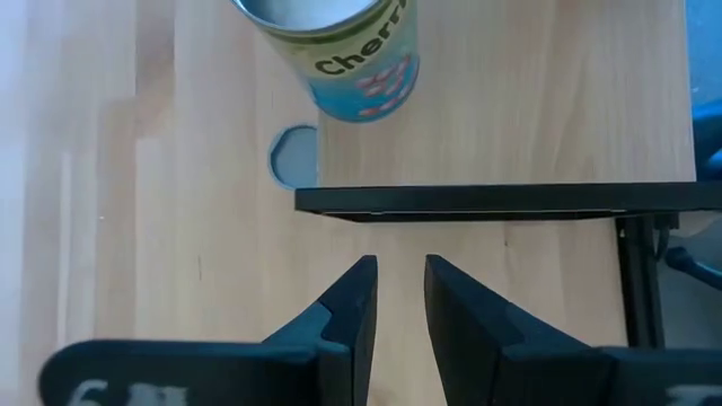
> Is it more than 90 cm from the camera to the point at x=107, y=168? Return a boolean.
false
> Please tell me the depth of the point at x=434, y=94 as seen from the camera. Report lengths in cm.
20.5
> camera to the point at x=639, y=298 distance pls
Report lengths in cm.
31.3
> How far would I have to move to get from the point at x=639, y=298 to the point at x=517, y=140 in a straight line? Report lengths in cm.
22.6
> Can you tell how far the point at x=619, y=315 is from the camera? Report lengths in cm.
31.7
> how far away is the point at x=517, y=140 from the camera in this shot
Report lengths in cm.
19.6
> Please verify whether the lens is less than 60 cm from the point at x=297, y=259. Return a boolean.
true
